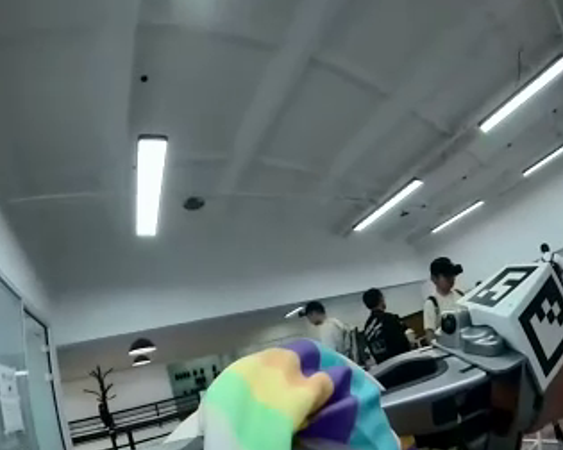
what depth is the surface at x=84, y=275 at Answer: Approximately 2.843 meters.
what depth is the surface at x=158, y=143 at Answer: Approximately 1.683 meters.
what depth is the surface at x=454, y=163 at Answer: Approximately 4.674 meters.
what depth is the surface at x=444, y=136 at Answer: Approximately 4.165 meters.
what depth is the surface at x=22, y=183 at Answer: Approximately 1.955 meters.
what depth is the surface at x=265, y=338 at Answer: Approximately 5.506 meters.
